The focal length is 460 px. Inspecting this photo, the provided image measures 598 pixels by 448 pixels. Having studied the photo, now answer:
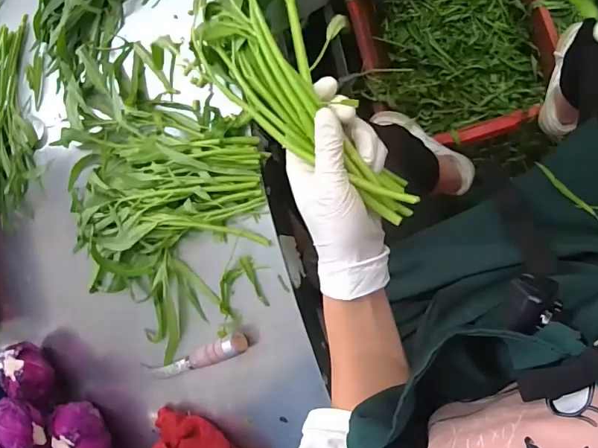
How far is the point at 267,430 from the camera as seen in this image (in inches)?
20.45

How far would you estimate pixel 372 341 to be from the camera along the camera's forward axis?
1.139 feet

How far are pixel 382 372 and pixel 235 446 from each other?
0.30 m

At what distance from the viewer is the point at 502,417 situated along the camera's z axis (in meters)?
0.24

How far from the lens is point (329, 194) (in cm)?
29.9

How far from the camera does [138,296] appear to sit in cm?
57.4

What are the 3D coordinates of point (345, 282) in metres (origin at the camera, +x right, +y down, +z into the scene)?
(0.031, 0.041, 0.320)

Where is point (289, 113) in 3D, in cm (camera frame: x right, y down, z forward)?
(-0.8, -7.5, 31.0)

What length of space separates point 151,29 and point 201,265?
0.28 m

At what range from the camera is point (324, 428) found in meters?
0.36

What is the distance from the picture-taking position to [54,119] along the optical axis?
1.978 feet

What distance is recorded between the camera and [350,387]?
35.9cm

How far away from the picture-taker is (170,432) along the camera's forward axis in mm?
552

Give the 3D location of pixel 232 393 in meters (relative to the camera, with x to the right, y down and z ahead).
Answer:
(-0.091, 0.208, 0.539)
